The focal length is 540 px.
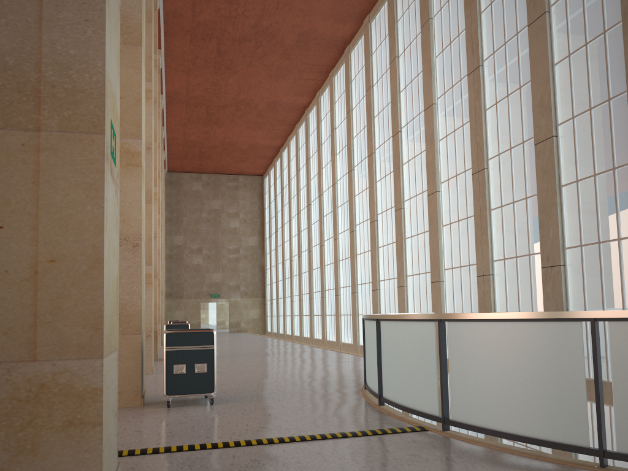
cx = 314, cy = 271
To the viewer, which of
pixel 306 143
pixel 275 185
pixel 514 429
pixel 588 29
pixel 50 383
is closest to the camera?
pixel 50 383

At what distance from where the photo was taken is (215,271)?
58606 mm

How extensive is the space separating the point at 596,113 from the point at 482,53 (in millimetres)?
6023

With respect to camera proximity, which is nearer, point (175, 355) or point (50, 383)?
point (50, 383)

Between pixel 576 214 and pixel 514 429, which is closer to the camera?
pixel 514 429

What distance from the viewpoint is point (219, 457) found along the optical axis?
22.8 ft

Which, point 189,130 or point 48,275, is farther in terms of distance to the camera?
point 189,130

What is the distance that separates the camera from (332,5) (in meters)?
27.4

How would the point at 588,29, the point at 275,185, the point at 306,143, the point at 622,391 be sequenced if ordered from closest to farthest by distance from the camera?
the point at 622,391, the point at 588,29, the point at 306,143, the point at 275,185

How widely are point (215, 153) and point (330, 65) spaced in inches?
819

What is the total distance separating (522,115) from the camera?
16.1m

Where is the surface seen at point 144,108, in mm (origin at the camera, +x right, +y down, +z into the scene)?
(-3952, -3781, 12649)

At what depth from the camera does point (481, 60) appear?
18.2 meters

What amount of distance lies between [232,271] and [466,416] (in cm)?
5261

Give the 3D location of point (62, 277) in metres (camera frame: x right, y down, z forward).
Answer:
(-2.25, 0.06, 4.86)

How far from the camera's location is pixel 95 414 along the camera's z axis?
4837 millimetres

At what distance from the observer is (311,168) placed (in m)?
40.5

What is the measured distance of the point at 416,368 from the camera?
8852mm

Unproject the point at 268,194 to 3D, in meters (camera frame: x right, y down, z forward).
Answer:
(-4.75, -8.11, 57.17)

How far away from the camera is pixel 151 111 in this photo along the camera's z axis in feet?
59.6

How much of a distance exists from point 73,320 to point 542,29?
15.1 m

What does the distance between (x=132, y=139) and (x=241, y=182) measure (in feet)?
161

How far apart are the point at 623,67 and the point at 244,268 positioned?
49370 mm
